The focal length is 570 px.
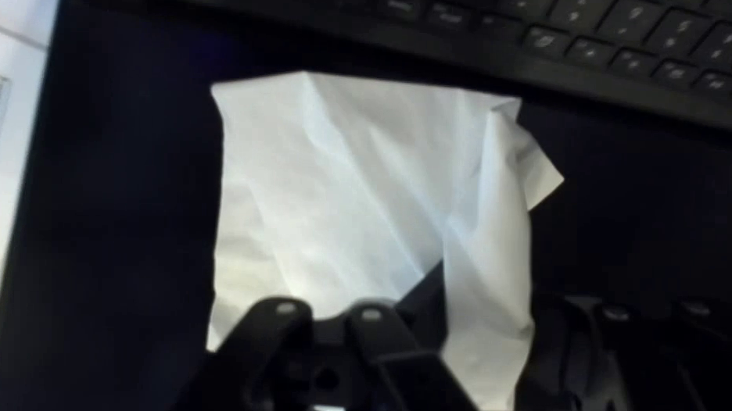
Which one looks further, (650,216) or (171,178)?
(650,216)

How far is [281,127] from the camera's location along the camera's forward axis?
18.4 cm

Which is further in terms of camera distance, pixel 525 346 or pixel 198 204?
pixel 198 204

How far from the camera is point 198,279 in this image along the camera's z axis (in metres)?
0.20

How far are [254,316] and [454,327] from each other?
2.01 inches

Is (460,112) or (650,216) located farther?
(650,216)

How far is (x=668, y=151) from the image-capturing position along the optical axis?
0.25 metres

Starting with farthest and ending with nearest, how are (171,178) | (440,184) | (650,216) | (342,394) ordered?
1. (650,216)
2. (171,178)
3. (440,184)
4. (342,394)

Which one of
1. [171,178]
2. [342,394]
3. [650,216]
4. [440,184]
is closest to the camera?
[342,394]

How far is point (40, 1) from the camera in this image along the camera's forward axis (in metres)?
0.20

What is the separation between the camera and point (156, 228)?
0.19 m

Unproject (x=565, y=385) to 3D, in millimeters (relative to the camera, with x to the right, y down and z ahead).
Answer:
(47, 43, 135)

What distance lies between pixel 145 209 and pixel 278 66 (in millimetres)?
67

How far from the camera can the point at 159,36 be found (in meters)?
0.19

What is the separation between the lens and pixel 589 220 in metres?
0.24

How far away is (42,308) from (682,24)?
0.23m

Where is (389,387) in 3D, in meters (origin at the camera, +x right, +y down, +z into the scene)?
(0.004, 0.029, 0.092)

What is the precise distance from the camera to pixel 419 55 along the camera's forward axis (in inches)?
8.28

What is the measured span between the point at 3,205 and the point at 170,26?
159 mm

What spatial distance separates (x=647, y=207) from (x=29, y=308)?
0.24 metres

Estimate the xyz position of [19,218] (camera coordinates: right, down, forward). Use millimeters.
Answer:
(-111, 4, 182)

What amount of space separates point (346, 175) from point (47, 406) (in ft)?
0.41

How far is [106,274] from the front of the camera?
190 mm
